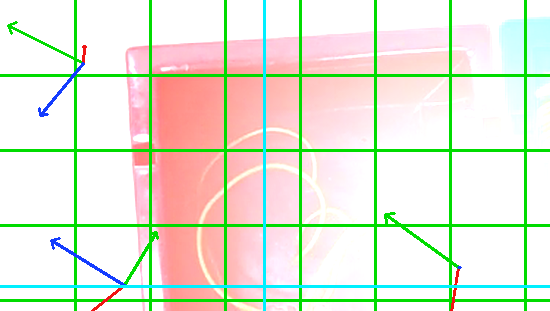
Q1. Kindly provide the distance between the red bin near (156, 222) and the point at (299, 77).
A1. 6.8cm.

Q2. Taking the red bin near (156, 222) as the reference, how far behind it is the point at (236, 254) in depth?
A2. 7.4cm.

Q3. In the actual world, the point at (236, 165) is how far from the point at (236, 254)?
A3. 3.9cm.

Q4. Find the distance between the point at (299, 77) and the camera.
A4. 21.8cm.

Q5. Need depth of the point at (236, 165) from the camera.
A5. 27.8cm.

